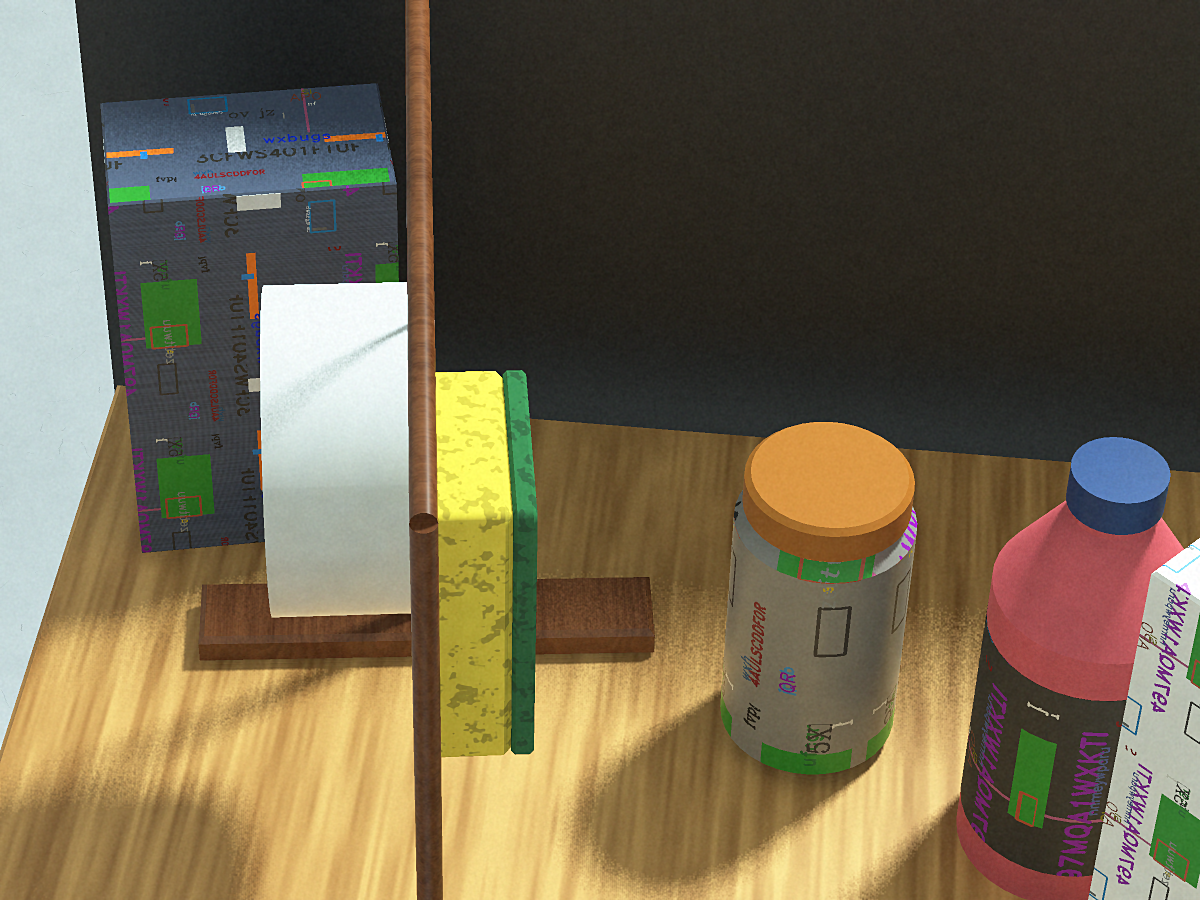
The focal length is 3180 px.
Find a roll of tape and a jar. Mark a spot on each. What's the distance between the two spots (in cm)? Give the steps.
Roll of tape: at (335, 448), depth: about 93.1 cm
Jar: at (818, 597), depth: about 102.5 cm
Offset in the image plane: about 15.5 cm
Depth offset = 102.5 - 93.1 = 9.4 cm
Total distance = sqrt(offset in the image plane^2 + depth offset^2) = sqrt(15.5^2 + 9.4^2) = 18.1 cm
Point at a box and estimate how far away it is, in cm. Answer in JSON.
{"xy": [207, 265], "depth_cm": 107.8}
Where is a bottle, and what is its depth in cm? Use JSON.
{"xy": [1061, 673], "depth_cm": 97.9}
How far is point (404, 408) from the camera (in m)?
0.934
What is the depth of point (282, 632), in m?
1.116
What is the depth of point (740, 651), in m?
1.062
